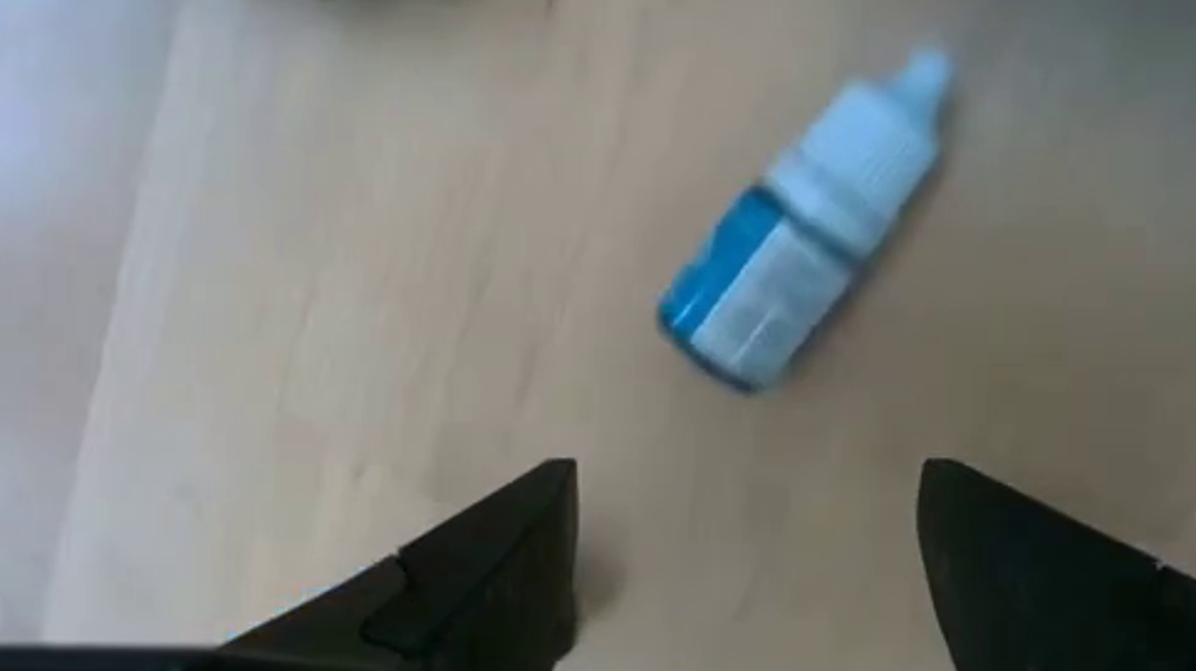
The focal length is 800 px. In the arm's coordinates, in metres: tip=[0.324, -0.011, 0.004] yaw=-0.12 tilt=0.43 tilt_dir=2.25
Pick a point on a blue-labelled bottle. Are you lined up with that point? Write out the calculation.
Blue-labelled bottle: at (801, 231)
Going straight down, the gripper lands at: (767, 488)
Offset right in the picture ≈ 0.007 m
Offset up in the picture ≈ 0.036 m
Picture right, in the arm's axes = (cos(yaw), sin(yaw)) = (cos(-0.12), sin(-0.12)) = (0.993, -0.120)
Picture up, in the arm's axes = (-sin(yaw), cos(yaw)) = (0.120, 0.993)
Move = offset right * picture right + offset up * picture up = 0.007 * (0.993, -0.120) + 0.036 * (0.120, 0.993) = (0.011, 0.035) m
New position = tip + move = (0.324, -0.011) + (0.011, 0.035) = (0.335, 0.024) m
Distance to move = sqrt(0.011^2 + 0.035^2) = 0.037 m
Lined up (within 0.02 m)? 0.037 >= 0.02, so no
